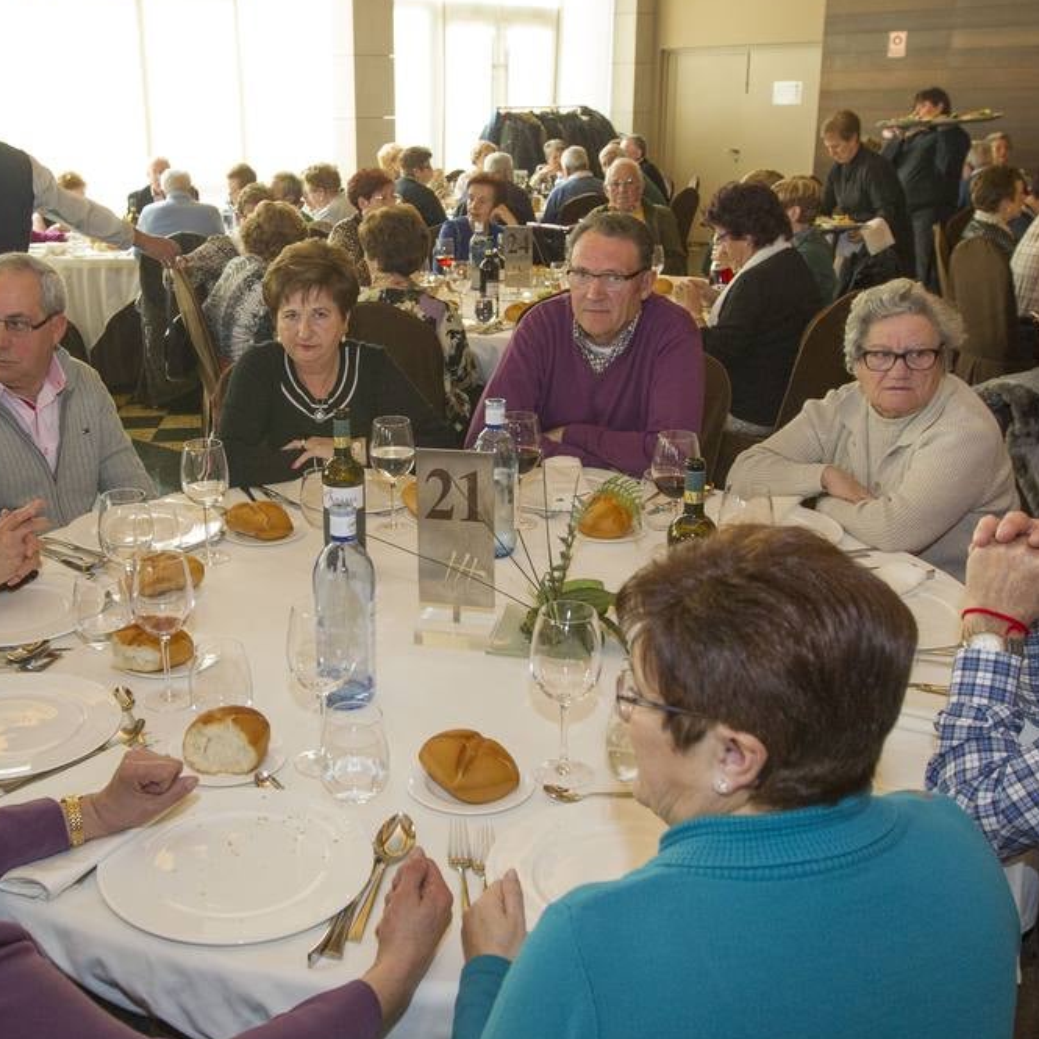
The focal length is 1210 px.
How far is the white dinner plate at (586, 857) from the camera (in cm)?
148.3
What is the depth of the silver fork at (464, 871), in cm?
148.9
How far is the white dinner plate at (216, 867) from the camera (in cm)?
147.7
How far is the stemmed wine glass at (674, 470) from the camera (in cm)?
266.8
